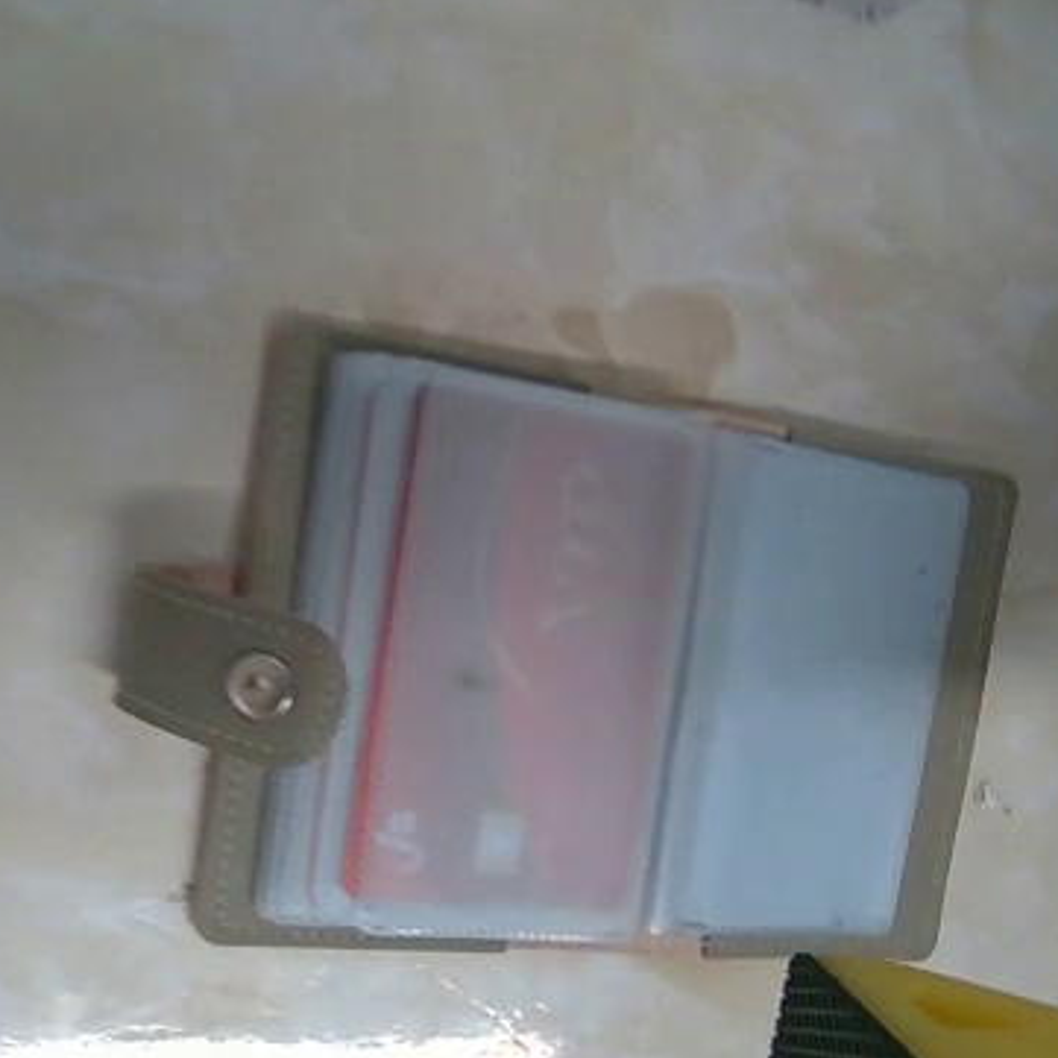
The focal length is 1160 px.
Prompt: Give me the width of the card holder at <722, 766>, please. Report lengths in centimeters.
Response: That'd be about 10.6cm.

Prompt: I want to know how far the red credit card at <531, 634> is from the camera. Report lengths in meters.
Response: About 0.201m from the camera.

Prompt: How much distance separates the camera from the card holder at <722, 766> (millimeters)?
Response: The card holder at <722, 766> sits about 220mm away.

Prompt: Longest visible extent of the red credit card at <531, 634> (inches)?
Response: Maybe 3.5in.

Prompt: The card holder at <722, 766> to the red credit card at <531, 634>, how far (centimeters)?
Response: Roughly 5.1cm in a straight line.

